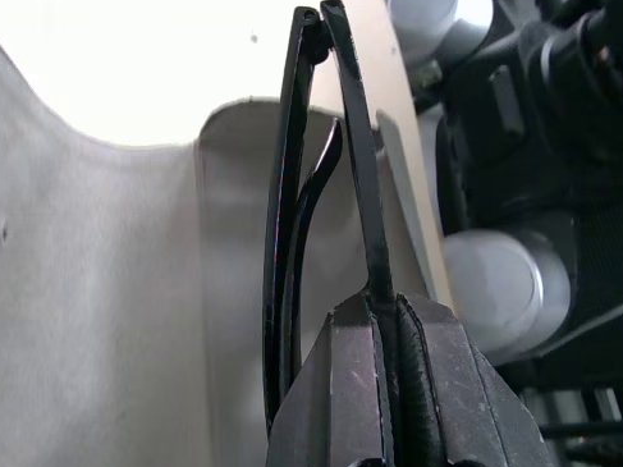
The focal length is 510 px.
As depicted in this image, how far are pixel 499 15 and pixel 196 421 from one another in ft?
1.31

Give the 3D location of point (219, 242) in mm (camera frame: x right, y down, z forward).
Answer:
(-24, 3, 135)

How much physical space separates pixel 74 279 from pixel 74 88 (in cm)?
5.2

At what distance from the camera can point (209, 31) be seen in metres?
0.16

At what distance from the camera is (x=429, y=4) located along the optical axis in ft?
1.32

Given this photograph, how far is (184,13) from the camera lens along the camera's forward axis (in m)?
0.16

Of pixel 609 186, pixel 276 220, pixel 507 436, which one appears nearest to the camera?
pixel 507 436

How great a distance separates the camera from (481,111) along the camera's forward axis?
1.158 feet

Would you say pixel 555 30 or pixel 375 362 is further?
pixel 555 30

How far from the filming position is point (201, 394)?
0.12 m

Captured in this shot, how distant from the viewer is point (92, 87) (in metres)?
0.14

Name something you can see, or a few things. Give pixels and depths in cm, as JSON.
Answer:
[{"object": "folded temples", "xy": [308, 195], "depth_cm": 11.8}]

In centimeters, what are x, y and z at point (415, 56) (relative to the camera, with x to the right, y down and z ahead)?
(8.4, -14.2, 41.1)

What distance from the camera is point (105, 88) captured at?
5.54 inches

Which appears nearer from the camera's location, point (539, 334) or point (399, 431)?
point (399, 431)

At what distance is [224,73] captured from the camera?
0.515ft

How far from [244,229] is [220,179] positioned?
0.052 ft

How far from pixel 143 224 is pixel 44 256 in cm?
2.4
